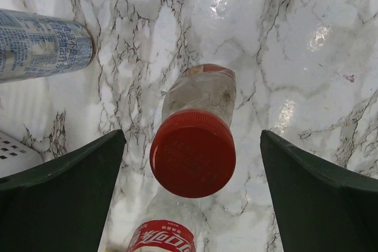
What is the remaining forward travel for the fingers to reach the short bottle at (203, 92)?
It's 19 millimeters.

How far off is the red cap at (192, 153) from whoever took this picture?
107 millimeters from the camera.

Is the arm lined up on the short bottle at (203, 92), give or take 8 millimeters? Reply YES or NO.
NO

